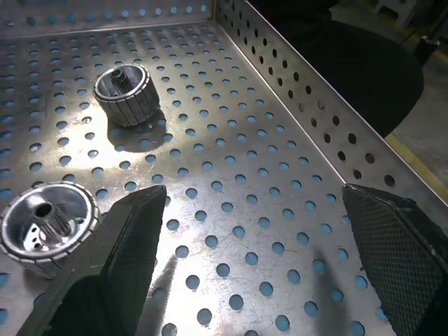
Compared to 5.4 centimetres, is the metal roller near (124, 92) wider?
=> no
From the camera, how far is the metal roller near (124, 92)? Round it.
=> roughly 0.19 metres
